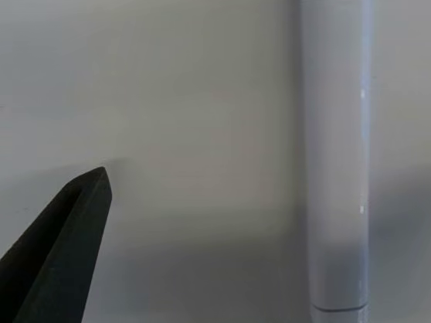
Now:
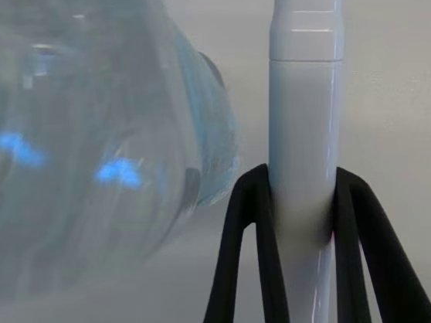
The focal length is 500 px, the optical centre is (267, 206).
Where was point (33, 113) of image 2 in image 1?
out of view
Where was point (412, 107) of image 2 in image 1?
out of view
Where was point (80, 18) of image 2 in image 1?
out of view
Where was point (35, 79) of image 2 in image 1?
out of view
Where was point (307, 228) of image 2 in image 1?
moved
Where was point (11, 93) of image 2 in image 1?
out of view
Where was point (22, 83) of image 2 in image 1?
out of view
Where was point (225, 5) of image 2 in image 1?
out of view
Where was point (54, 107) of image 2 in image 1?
out of view
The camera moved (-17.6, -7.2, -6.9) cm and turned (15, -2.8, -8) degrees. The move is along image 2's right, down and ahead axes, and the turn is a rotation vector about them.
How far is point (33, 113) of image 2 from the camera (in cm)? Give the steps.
In image 1: out of view, so can't triangulate
Depth by eye ≈ 18.1 cm
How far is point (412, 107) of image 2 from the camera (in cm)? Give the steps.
In image 1: out of view, so can't triangulate
Depth by eye ≈ 19.7 cm
